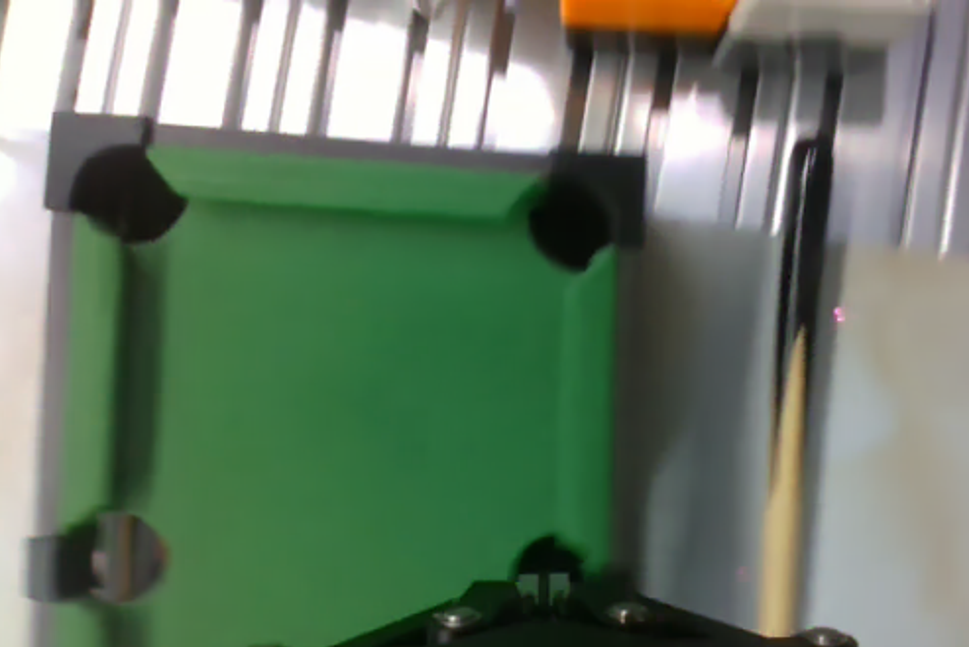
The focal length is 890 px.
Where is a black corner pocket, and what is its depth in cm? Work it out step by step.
Location: (124, 195)
Edge pixels: (106, 228), (150, 161)
Size in the image = sqrt((150 - 106)^2 + (228 - 161)^2) = 80 px
Real size: about 3.3 cm
Depth = focal length * real size / size in the image = 890 * 3.3 / 80 = 36.7 cm
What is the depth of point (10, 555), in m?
0.41
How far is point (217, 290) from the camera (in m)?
0.36
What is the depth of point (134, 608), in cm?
35.8
